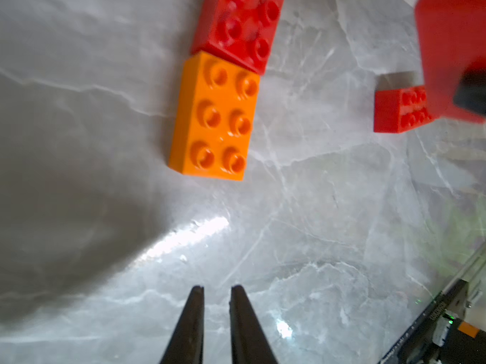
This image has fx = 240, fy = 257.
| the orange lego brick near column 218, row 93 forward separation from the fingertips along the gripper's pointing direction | 44 millimeters. |
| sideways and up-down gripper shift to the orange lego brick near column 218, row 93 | 1 millimeter to the right and 67 millimeters up. |
